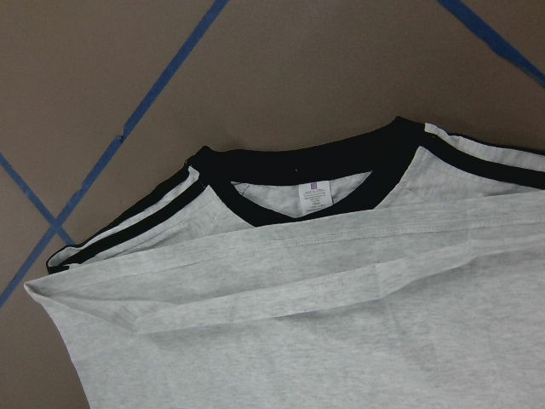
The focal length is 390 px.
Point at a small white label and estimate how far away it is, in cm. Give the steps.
Location: (315, 195)
Edge pixels: (300, 200), (331, 194)
Size in the image = √((331 - 300)² + (200 - 194)²) = 32 px
Physical size ≈ 2.6 cm
Depth = focal length · physical size / size in the image = 390 · 2.6 / 32 = 31.7 cm
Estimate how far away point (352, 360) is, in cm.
32.3
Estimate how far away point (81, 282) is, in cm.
39.6
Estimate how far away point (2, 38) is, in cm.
40.9
